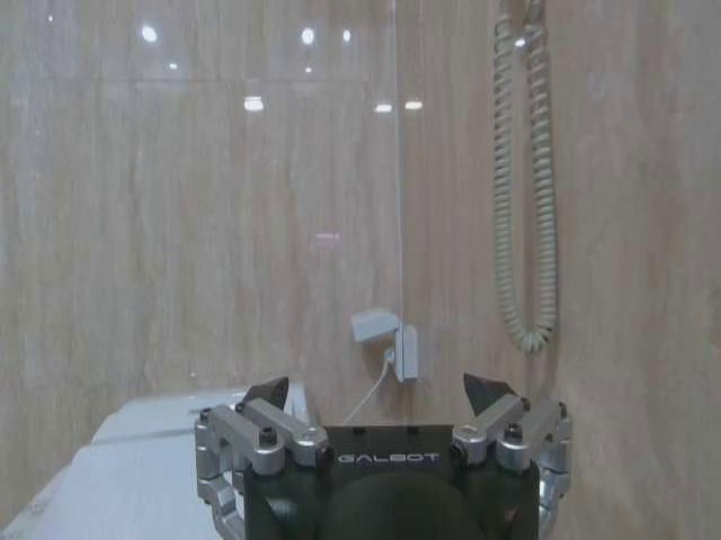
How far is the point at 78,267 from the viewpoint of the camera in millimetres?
926

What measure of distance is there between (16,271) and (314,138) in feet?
2.661

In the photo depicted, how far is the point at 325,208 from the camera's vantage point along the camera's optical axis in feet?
3.233

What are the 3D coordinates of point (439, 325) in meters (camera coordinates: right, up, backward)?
(0.148, -0.077, -0.742)

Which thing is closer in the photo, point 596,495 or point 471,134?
point 596,495

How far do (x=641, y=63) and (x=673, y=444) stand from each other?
0.210m

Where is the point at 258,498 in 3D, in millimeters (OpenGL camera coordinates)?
(-38, -58, -125)

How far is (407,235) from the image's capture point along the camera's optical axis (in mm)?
975

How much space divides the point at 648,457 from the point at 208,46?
106.1 centimetres

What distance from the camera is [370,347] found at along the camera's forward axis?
3.255 feet

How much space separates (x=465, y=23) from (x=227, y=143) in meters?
0.630

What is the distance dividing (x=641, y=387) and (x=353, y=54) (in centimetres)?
92.8

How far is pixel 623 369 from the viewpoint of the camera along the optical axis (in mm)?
292

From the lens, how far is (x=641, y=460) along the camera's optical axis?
27.6cm

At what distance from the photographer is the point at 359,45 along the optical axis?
1004 millimetres

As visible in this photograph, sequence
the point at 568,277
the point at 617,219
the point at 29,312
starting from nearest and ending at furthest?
the point at 617,219
the point at 568,277
the point at 29,312

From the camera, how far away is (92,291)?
0.914m

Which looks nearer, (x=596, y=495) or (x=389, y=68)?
(x=596, y=495)

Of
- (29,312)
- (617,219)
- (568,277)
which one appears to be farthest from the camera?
(29,312)

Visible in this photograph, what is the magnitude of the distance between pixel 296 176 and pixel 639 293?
0.826 meters

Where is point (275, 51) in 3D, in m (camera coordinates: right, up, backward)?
(-0.244, 0.447, -0.961)

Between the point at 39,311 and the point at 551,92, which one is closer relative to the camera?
the point at 551,92

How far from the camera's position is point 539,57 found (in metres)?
0.393
